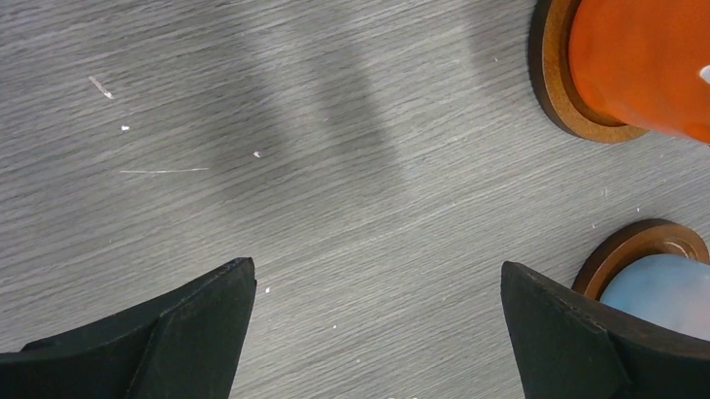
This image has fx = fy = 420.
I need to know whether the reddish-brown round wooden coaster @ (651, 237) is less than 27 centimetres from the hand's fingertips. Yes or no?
yes

